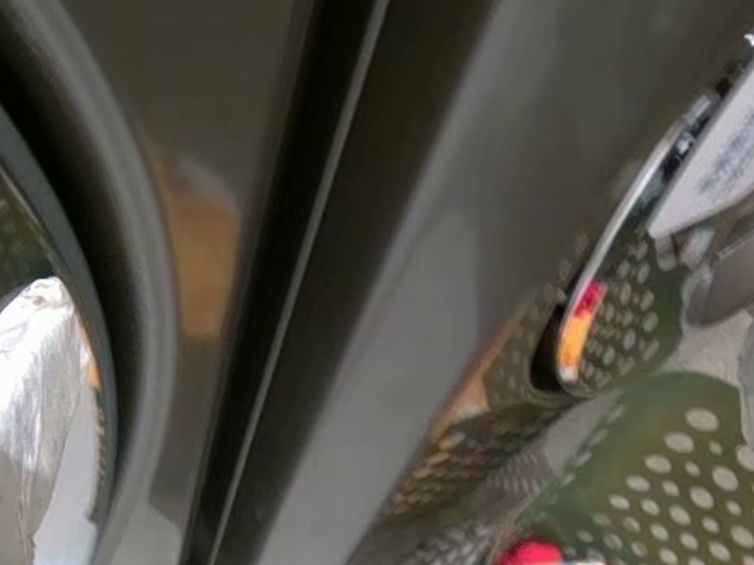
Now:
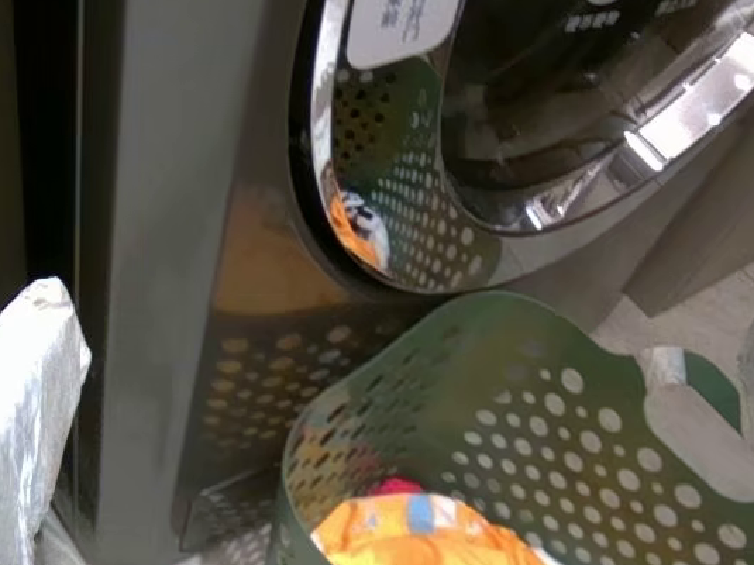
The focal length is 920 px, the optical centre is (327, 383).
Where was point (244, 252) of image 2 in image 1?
[463, 410]
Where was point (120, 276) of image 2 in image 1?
[327, 453]
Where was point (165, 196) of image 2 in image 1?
[402, 382]
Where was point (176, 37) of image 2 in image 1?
[471, 243]
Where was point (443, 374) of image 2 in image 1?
[598, 446]
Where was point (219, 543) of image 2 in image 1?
out of view
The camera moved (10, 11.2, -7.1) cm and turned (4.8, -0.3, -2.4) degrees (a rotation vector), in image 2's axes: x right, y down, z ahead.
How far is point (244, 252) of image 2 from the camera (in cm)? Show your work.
In image 1: (463, 410)
Lens distortion: small
With the camera's turn undone = (463, 410) rotated by (-4.8, 0.3, 2.4) degrees = (466, 493)
Parallax in y = 493 - 252 = 241 px
Pixels from centre = 493 - 383 = 110 px
Depth = (focal length × move down - pixels from centre × move ahead) / parallax = (920 × 11.2 - 110 × (-7.1)) / 241 = (10304 - (-781)) / 241 = 11085 / 241 = 46.0 cm
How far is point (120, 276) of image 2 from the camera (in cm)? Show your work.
In image 1: (327, 453)
Lens distortion: small
With the camera's turn undone = (327, 453) rotated by (-4.8, 0.3, 2.4) degrees = (327, 531)
Parallax in y = 531 - 276 = 255 px
Pixels from centre = 531 - 383 = 148 px
Depth = (focal length × move down - pixels from centre × move ahead) / parallax = (920 × 11.2 - 148 × (-7.1)) / 255 = (10304 - (-1050.8)) / 255 = 11354.8 / 255 = 44.5 cm
